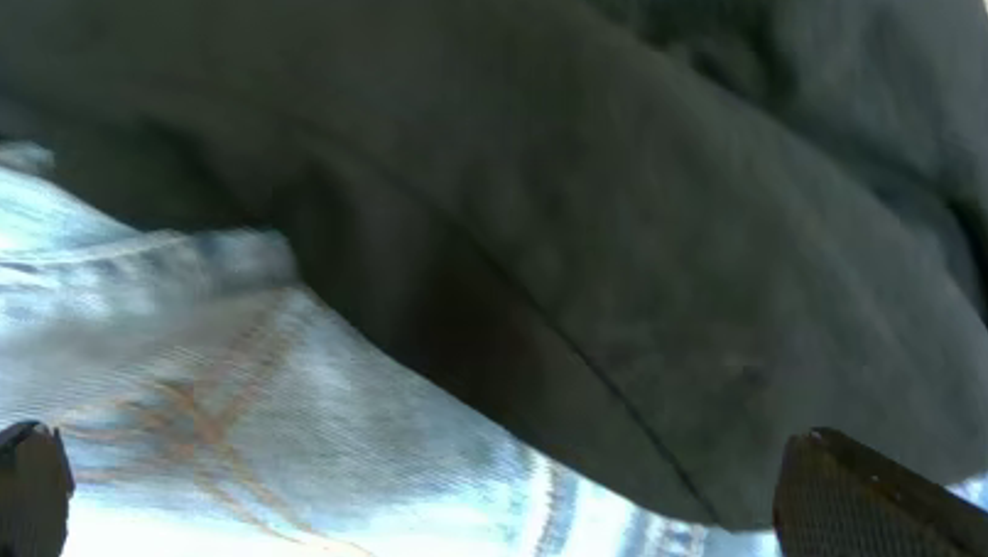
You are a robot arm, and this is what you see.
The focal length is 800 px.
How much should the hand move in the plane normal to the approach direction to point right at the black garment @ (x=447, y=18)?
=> right: 0.4 centimeters and up: 3.8 centimeters
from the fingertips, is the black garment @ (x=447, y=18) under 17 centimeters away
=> yep
